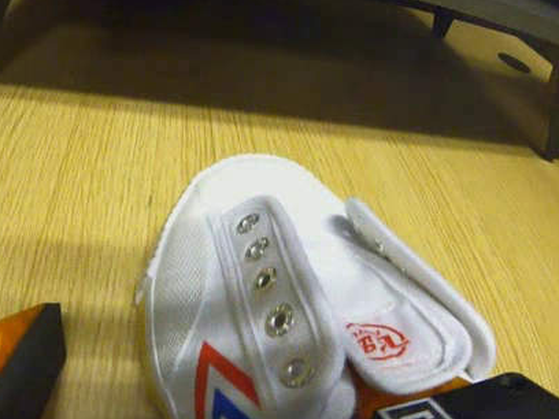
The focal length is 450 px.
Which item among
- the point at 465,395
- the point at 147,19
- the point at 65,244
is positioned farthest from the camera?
the point at 147,19

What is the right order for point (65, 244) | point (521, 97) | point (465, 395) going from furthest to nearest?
point (521, 97) > point (65, 244) > point (465, 395)

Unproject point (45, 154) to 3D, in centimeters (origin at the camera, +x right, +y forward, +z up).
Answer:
(-11.8, 19.8, 2.9)

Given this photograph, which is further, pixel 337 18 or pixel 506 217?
pixel 337 18

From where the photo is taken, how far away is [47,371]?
121 mm

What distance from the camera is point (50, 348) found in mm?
126

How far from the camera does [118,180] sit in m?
0.204

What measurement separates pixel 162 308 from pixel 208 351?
2.9 centimetres

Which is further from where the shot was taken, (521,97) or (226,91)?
(521,97)

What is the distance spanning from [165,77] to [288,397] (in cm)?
24.6

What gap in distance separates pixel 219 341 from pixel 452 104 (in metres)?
0.330

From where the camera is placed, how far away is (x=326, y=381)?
0.336ft

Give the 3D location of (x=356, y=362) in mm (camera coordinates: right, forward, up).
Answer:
(23, 111, -47)

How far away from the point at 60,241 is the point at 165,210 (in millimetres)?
52

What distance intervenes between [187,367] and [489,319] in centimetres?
16.7

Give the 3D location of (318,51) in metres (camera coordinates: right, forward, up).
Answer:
(0.040, 0.368, 0.156)

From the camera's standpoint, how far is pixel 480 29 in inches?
23.62

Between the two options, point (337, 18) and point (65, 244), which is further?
point (337, 18)

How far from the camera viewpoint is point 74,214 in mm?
182

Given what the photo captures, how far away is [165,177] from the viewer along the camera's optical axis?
21.5 centimetres

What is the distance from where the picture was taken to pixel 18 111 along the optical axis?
211mm

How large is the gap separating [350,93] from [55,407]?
299mm

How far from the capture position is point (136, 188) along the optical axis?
0.670 feet
